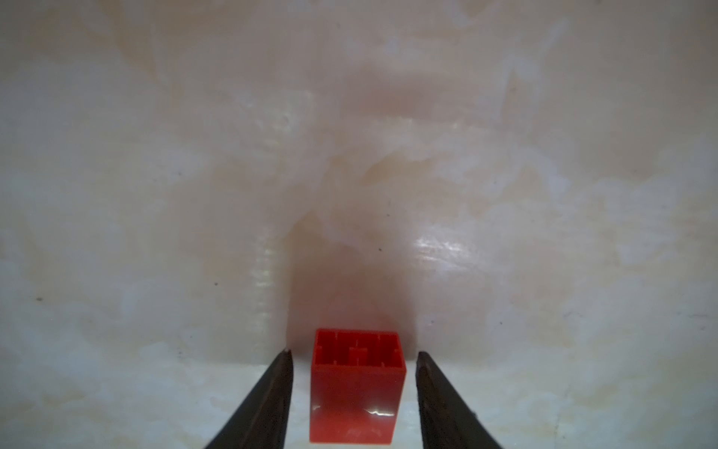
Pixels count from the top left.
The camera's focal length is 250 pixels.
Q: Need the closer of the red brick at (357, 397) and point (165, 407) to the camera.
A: red brick at (357, 397)
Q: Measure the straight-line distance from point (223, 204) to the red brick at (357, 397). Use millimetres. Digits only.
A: 75
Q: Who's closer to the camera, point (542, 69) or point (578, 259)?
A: point (542, 69)
